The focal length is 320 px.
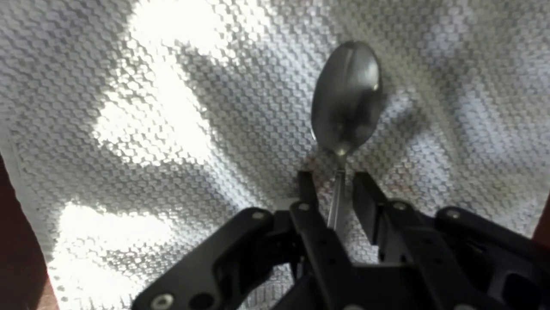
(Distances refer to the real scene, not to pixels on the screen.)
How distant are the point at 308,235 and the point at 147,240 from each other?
0.115 meters

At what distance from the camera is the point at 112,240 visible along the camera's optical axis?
0.175 meters

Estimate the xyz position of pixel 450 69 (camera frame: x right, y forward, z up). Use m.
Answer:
(0.084, 0.153, 0.042)

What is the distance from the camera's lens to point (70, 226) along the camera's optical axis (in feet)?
0.557

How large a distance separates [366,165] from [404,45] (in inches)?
2.44

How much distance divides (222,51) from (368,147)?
0.287ft

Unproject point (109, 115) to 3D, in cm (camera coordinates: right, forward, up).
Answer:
(-7.9, 14.9, 1.9)

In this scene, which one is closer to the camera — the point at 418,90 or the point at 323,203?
the point at 418,90

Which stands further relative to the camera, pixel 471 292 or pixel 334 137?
pixel 334 137

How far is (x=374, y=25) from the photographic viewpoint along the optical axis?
144 mm

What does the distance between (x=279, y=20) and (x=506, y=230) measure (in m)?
0.120

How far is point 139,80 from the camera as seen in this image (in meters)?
0.145

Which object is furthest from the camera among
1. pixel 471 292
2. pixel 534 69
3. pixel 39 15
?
pixel 534 69

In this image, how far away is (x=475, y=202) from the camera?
0.179m

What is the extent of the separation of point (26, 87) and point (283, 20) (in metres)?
0.119

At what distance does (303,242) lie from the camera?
0.321ft

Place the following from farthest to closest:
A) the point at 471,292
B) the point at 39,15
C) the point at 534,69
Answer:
the point at 534,69, the point at 39,15, the point at 471,292

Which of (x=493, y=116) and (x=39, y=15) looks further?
(x=493, y=116)

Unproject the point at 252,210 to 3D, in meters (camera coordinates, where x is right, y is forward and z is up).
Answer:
(-0.010, 0.121, -0.021)

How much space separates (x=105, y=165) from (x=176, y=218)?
0.045 m

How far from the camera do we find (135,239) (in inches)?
6.92

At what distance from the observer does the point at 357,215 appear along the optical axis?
0.159 m

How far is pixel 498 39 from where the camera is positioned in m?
0.150
